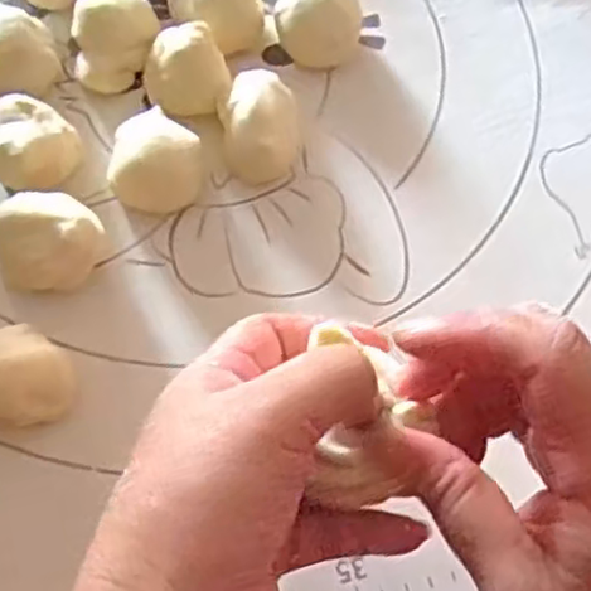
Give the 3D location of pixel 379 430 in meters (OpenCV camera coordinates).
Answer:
(0.025, 0.041, 0.257)

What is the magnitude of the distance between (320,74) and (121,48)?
0.102 metres

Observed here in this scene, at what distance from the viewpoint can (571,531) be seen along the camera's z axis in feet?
0.726

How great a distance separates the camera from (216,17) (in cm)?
43.8

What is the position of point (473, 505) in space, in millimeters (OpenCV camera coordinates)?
(50, 59, 241)

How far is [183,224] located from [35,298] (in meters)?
0.076

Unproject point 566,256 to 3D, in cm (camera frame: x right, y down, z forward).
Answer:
(12.9, -1.8, 41.8)

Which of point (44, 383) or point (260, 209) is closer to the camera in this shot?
point (44, 383)

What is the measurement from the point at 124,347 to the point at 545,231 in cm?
20.8

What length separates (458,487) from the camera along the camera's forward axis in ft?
0.798

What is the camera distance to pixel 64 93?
0.436m

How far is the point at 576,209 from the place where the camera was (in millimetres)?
427

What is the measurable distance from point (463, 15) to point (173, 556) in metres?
0.365

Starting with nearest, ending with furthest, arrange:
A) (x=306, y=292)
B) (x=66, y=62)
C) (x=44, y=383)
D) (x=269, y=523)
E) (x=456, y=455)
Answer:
(x=269, y=523) → (x=456, y=455) → (x=44, y=383) → (x=306, y=292) → (x=66, y=62)

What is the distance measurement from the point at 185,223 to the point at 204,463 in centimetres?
21.3

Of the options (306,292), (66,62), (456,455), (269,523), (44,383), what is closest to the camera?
(269,523)

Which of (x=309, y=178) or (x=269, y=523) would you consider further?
(x=309, y=178)

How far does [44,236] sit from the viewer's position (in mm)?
366

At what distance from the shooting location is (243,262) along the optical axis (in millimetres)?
402

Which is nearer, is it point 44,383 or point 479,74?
point 44,383

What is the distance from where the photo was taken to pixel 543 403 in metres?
0.218

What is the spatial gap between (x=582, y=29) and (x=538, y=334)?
311 millimetres

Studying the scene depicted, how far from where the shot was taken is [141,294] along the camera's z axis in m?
0.391
